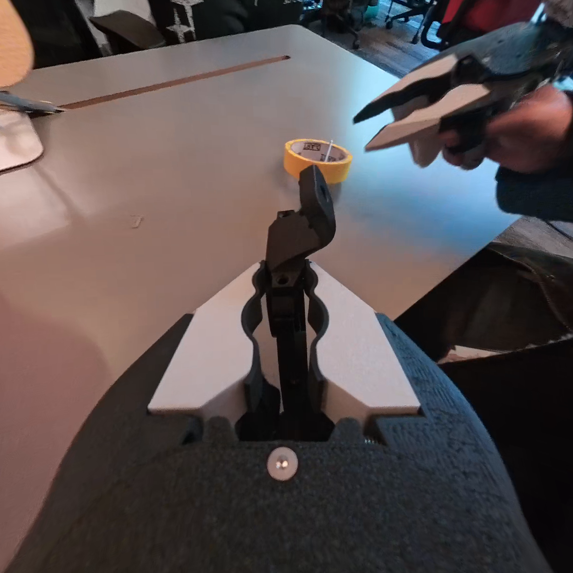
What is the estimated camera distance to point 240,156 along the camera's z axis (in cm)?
39.5

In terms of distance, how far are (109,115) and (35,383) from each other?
0.431m

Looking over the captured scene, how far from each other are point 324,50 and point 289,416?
817 millimetres

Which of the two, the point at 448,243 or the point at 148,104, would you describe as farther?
the point at 148,104

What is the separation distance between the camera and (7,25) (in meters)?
0.255

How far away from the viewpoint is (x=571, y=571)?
0.142m

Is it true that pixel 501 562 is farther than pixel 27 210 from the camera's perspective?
No

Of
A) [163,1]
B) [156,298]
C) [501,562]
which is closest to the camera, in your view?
[501,562]

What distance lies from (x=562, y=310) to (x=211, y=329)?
0.371 meters

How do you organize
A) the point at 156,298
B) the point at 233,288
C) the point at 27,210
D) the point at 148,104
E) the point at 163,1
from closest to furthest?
the point at 233,288
the point at 156,298
the point at 27,210
the point at 148,104
the point at 163,1

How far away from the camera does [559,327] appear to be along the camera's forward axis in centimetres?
26.6

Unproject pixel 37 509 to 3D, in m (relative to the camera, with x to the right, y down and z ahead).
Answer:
(-0.175, 0.157, 0.180)

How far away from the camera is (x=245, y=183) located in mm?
365

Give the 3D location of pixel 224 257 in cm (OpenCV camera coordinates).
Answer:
(-7.3, -3.4, 29.7)

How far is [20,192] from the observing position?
12.95 inches

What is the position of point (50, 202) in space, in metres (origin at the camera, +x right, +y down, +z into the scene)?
(-0.299, -0.106, 0.324)

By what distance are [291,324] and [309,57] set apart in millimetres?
728

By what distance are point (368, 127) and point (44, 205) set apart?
506 millimetres

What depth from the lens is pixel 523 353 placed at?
219mm

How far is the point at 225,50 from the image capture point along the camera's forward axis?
0.586 metres

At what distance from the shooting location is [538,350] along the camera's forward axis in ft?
0.702

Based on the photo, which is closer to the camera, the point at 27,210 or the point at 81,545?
the point at 81,545

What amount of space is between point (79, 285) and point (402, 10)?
4440 millimetres
